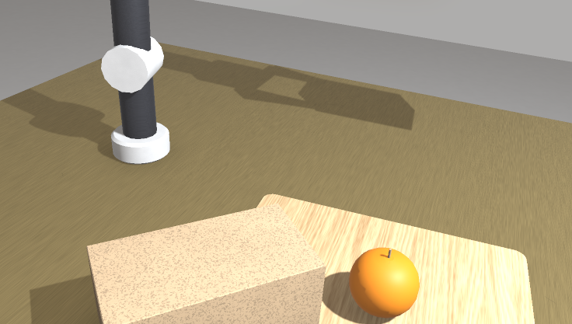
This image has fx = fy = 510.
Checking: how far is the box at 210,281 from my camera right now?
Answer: 0.438 m
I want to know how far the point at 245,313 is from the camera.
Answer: 0.447 m
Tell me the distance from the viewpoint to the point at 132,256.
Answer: 0.460 m
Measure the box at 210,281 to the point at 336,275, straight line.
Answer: 0.183 m
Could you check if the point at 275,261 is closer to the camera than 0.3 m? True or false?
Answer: false
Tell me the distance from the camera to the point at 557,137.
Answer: 0.921 m
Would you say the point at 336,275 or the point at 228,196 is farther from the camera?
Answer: the point at 228,196
